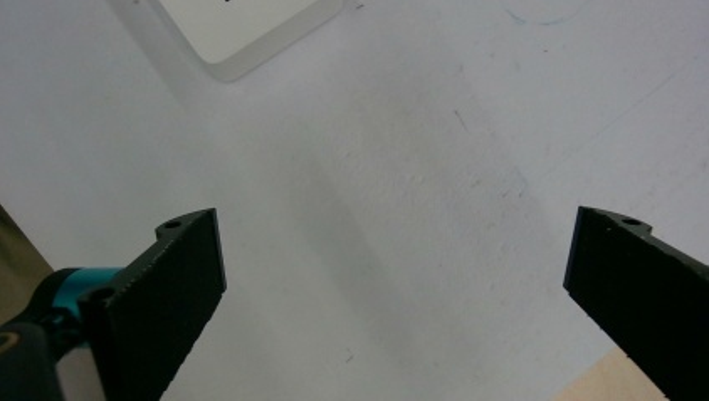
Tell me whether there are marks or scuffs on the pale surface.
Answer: Yes, the pale surface has several small marks and scuffs.
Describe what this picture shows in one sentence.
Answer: A gripper's two black jaws are held apart over a scuffed, whitish surface, with part of a white object with a rounded corner at the top edge.
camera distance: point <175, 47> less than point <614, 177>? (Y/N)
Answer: Y.
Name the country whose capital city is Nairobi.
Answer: Kenya
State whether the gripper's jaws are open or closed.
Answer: Open
